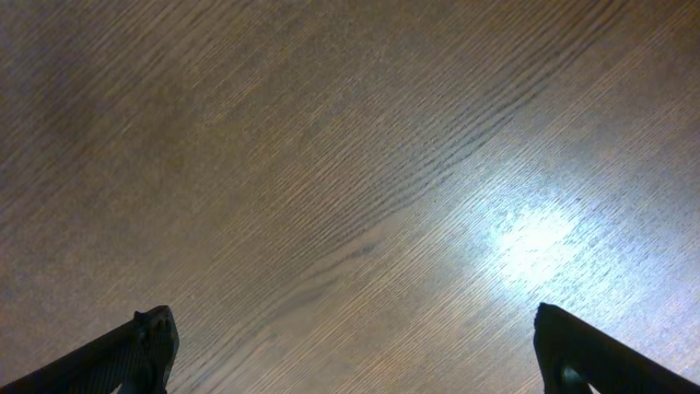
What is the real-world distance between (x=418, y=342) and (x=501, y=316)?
0.226 ft

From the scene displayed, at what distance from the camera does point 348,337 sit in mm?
266

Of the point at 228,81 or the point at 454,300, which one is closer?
the point at 228,81

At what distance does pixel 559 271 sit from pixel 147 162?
1.016 feet

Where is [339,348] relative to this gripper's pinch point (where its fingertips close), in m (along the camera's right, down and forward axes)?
(-0.005, 0.080, 0.172)

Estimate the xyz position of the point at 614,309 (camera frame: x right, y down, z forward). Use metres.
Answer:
(0.221, 0.094, 0.290)

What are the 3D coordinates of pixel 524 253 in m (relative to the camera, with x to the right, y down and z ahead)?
(0.136, 0.044, 0.270)

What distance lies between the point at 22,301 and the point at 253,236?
0.156 metres

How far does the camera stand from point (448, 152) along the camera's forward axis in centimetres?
24.7

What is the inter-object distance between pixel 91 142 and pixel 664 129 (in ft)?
1.316

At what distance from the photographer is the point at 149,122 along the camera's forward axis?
221 millimetres

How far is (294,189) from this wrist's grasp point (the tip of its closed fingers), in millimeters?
154

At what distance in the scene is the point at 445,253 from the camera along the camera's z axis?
262mm

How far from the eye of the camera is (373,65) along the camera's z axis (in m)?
0.230

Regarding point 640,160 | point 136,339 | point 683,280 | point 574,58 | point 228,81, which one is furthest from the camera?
point 683,280

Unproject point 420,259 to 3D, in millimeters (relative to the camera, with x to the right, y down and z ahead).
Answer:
(54, 47, 260)

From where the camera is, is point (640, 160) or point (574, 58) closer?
point (574, 58)

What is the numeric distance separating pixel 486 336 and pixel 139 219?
26.9 cm

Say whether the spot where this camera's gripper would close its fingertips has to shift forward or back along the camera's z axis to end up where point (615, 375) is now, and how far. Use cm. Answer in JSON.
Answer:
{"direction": "back", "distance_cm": 2.8}

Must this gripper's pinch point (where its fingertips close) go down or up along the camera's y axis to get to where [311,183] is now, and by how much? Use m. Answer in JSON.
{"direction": "up", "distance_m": 0.043}

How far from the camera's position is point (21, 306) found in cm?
23.3

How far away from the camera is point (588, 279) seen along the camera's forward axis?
0.924 feet

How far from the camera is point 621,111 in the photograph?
25.7cm

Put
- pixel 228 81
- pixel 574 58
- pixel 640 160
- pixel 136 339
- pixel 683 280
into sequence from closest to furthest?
pixel 136 339 < pixel 228 81 < pixel 574 58 < pixel 640 160 < pixel 683 280

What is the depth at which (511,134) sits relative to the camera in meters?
0.250

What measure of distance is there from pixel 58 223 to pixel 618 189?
1.302 feet

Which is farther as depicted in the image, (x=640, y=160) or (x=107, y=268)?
(x=640, y=160)
